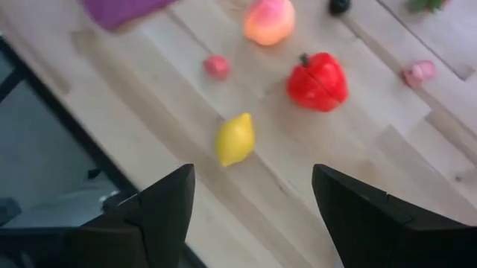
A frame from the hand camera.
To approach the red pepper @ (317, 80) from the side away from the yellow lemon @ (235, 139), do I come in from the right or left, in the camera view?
right
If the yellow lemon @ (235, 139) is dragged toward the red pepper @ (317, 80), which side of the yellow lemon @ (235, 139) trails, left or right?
left
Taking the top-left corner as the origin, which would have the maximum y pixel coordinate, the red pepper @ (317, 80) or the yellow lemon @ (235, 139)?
the yellow lemon
